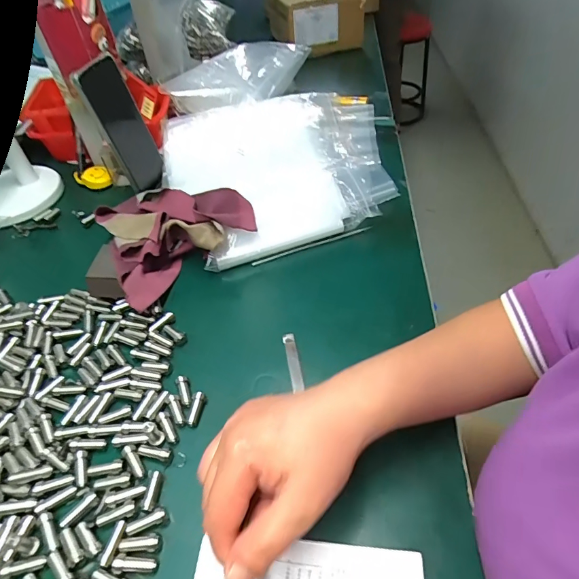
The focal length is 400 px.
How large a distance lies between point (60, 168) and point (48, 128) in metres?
0.062

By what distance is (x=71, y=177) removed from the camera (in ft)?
2.073

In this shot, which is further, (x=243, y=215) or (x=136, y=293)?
(x=243, y=215)

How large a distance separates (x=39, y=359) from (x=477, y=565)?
391 millimetres

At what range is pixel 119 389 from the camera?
350 mm

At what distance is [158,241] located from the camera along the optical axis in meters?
0.427

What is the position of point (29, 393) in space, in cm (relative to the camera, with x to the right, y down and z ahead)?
(-23.2, 9.3, 35.6)

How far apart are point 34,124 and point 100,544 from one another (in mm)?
630

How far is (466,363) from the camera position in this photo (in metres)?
0.286

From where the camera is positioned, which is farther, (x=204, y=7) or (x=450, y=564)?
(x=204, y=7)

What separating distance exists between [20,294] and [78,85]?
272mm

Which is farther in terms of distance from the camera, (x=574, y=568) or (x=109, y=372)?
(x=109, y=372)

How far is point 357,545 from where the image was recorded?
0.258 metres

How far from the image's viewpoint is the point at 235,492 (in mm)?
215

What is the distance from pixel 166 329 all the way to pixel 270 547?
0.790 ft

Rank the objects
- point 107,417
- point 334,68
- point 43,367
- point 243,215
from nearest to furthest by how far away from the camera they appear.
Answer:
1. point 107,417
2. point 43,367
3. point 243,215
4. point 334,68

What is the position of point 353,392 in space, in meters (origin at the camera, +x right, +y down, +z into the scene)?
(0.040, 0.064, 0.248)

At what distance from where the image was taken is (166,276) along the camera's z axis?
0.443 metres

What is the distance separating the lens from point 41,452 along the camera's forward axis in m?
0.316

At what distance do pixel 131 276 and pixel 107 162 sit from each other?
28.2cm

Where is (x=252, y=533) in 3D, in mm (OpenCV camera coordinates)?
(-19, 128, 208)

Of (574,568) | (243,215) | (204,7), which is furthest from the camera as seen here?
(204,7)

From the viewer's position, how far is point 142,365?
36.6cm
